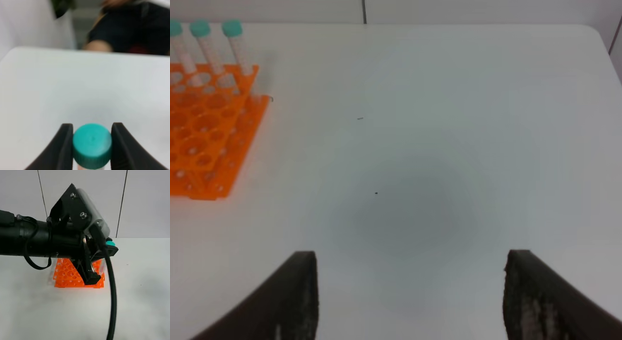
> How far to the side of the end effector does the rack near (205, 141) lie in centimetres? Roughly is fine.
19 cm to the left.
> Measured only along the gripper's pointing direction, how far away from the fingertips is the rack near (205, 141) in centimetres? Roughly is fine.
About 32 cm.
